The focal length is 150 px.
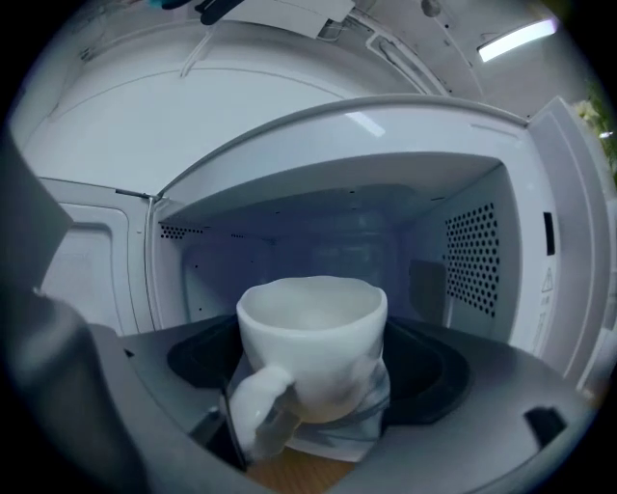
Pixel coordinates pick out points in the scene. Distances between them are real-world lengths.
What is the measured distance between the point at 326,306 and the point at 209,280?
0.201 m

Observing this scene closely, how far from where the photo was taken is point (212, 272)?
0.678ft

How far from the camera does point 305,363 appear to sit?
5.2 cm

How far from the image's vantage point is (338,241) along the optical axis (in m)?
0.318

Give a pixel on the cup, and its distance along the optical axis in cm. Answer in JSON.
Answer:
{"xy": [313, 352], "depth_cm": 5.1}

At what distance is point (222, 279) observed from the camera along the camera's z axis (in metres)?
0.224

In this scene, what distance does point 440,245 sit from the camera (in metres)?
0.111

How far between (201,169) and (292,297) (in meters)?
0.119

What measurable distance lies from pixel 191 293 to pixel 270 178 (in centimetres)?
20.6

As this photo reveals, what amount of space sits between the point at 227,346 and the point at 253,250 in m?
0.256

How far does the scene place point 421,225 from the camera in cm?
15.3

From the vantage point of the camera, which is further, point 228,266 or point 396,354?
point 228,266

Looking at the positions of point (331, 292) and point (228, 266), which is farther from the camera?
point (228, 266)

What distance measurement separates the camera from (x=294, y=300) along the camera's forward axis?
0.098 meters

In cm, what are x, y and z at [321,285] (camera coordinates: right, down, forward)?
(0.8, 2.7, 10.1)

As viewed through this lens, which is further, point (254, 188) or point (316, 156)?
point (254, 188)

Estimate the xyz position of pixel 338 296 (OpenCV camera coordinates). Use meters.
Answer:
(0.020, 0.035, 0.098)

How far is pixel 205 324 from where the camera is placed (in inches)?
2.23
